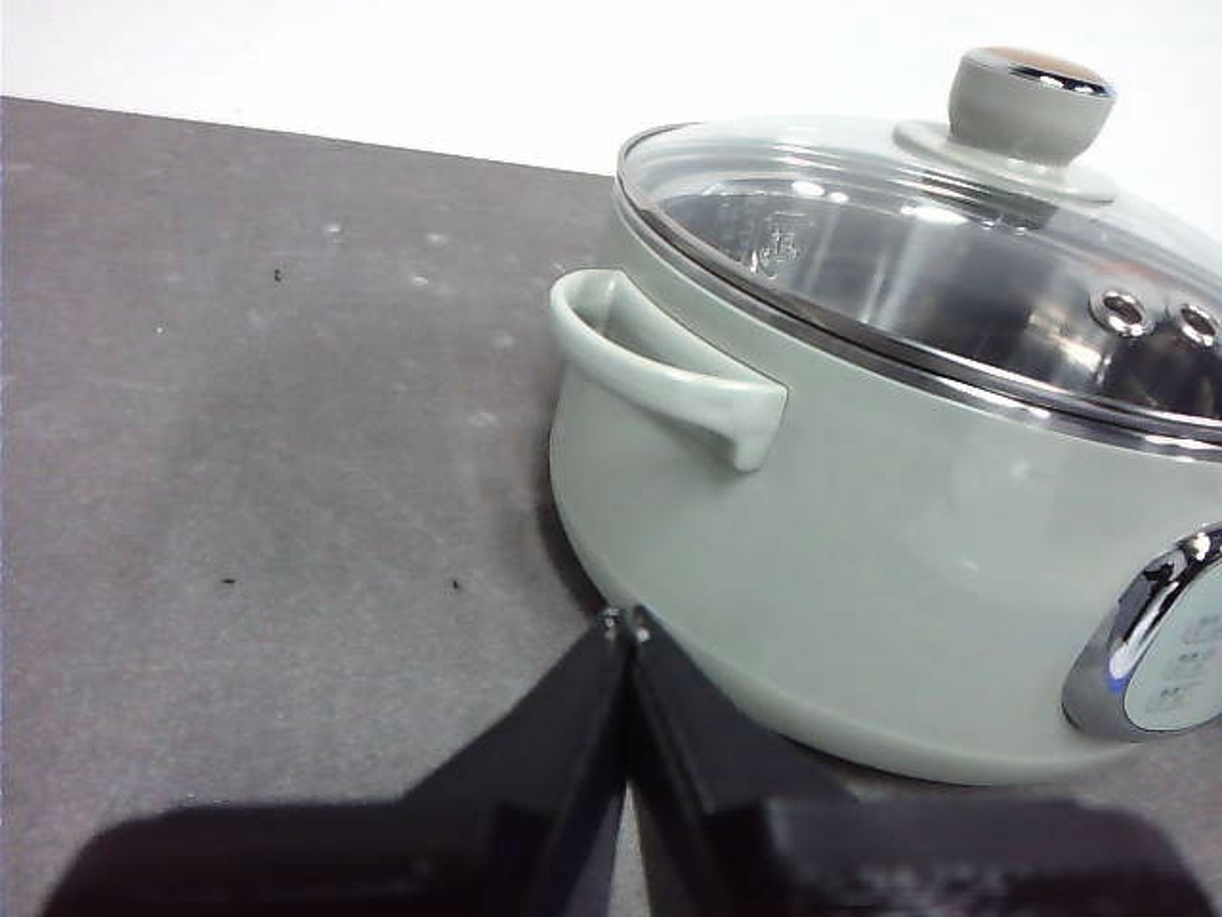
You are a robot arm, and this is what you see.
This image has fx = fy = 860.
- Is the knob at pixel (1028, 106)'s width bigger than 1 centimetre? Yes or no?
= yes
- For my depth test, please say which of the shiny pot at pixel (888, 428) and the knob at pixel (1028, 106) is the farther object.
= knob
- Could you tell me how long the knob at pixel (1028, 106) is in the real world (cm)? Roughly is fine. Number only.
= 4
